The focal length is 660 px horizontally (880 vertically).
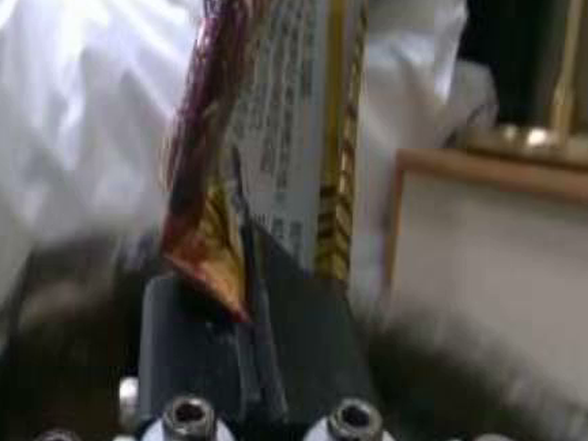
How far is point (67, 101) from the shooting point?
499mm

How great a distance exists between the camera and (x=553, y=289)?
0.733 m

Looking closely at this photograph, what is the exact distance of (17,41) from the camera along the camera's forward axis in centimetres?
48.2

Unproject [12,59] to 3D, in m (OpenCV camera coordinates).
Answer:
(-0.212, -0.092, 0.476)

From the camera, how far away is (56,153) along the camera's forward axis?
1.615 feet

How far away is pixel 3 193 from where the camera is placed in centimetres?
46.8

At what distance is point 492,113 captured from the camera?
947 mm

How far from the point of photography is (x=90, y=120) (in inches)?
20.13

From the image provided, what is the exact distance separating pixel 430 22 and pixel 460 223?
0.195 meters

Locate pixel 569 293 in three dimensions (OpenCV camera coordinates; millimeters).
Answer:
(270, 56, 722)

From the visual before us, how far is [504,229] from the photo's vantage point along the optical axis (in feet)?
2.510

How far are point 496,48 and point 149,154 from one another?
0.628 m

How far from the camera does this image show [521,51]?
3.274 feet

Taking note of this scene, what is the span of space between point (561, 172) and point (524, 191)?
0.067 metres

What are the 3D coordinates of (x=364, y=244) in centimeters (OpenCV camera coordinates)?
(8.1, 2.3, 84.5)
